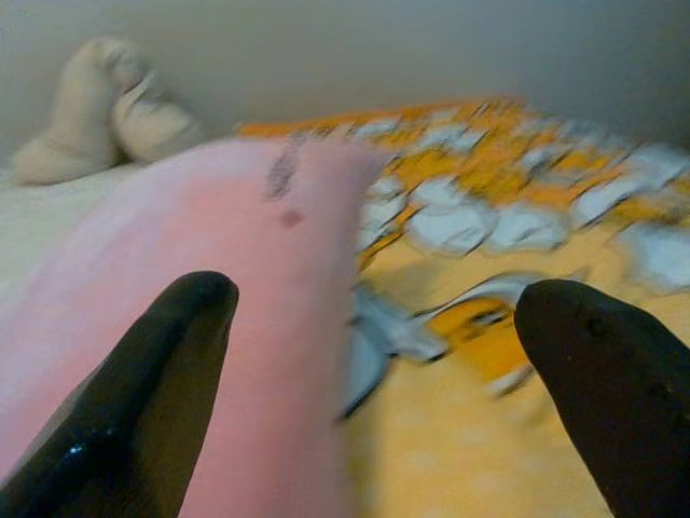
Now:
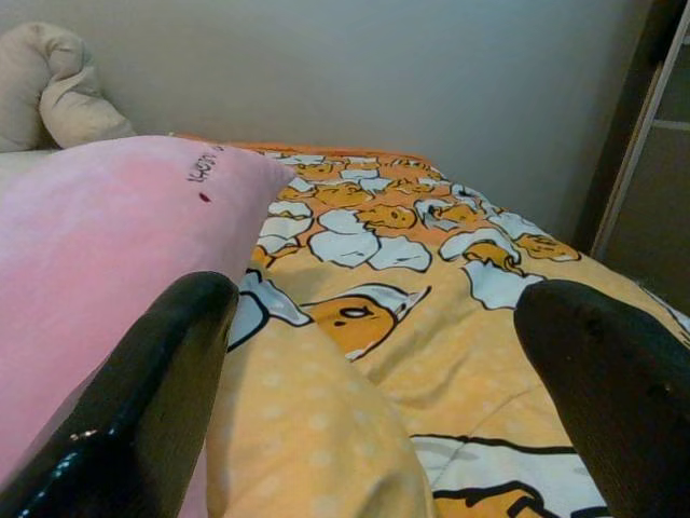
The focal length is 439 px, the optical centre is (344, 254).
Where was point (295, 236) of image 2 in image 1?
[390, 221]
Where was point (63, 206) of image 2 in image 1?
[120, 268]
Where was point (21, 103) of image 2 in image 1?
[97, 122]
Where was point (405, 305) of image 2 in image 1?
hidden
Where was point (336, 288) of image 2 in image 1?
[457, 284]
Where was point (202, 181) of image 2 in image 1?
[283, 197]
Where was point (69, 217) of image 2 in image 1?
[128, 284]
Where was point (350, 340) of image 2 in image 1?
[490, 361]
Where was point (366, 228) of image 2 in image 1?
[470, 198]
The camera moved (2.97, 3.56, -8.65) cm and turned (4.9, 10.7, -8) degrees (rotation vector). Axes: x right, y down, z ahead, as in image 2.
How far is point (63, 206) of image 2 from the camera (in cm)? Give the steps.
Same point in image 1: (120, 268)
Lens distortion: small
Corrected for the turn = (120, 268) rotated by (-4.9, -10.7, 8) degrees = (1, 268)
Disparity in x = 1 - 63 = -62 px
Pixels from centre = 1 - 344 = -343 px
Depth = (focal length · move right - pixels from centre · move ahead) / disparity = (439 · 2.97 - (-343) · (-8.65)) / (-62) = (1303.83 - 2966.95) / (-62) = -1663.12 / (-62) = 26.8 cm
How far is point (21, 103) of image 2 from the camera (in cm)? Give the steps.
Same point in image 1: (97, 122)
Lens distortion: small
Corrected for the turn = (97, 122) rotated by (-4.9, -10.7, 8) degrees = (6, 105)
Disparity in x = 6 - 21 = -15 px
Pixels from centre = 6 - 344 = -338 px
Depth = (focal length · move right - pixels from centre · move ahead) / disparity = (439 · 2.97 - (-338) · (-8.65)) / (-15) = (1303.83 - 2923.7) / (-15) = -1619.87 / (-15) = 108.0 cm
